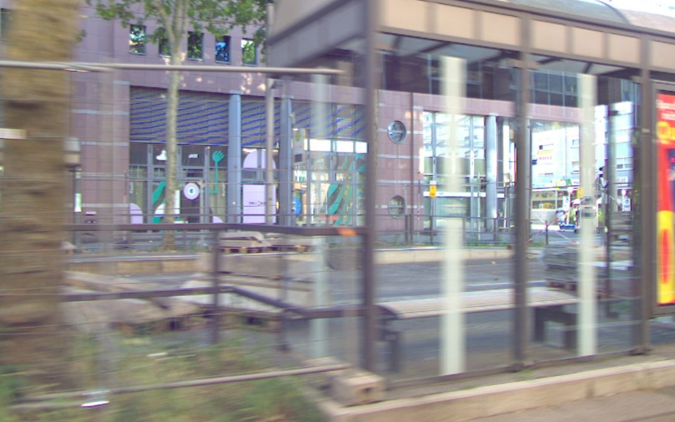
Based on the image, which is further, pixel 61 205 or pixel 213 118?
pixel 213 118

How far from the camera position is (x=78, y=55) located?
10.4 feet

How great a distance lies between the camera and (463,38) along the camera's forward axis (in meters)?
4.28

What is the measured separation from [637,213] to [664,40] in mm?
1408

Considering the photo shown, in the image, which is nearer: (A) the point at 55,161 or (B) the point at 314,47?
(A) the point at 55,161

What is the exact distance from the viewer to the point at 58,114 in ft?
10.2

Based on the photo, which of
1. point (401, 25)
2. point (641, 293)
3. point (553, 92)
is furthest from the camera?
point (553, 92)

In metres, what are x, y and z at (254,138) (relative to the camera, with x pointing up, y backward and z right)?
(3.51, -30.33, -4.20)

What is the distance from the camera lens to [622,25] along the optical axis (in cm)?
511

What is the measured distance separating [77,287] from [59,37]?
272 centimetres

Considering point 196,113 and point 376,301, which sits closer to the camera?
point 376,301

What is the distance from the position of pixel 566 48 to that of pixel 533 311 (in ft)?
7.14

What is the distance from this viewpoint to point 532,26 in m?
4.69

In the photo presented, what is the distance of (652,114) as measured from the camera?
5.36 meters

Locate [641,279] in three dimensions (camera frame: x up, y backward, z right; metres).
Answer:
(-0.53, -5.33, 2.44)

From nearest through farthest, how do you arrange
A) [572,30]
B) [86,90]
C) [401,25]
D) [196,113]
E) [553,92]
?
[86,90] → [401,25] → [572,30] → [553,92] → [196,113]

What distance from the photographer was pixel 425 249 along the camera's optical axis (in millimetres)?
17400

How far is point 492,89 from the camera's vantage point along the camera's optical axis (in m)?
6.58

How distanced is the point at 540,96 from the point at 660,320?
250 cm

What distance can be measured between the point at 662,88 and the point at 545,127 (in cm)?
7347

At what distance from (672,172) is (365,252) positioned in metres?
3.09

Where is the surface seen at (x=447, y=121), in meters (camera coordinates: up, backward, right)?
(0.59, -4.27, 0.74)

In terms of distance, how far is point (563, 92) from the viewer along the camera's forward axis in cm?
726
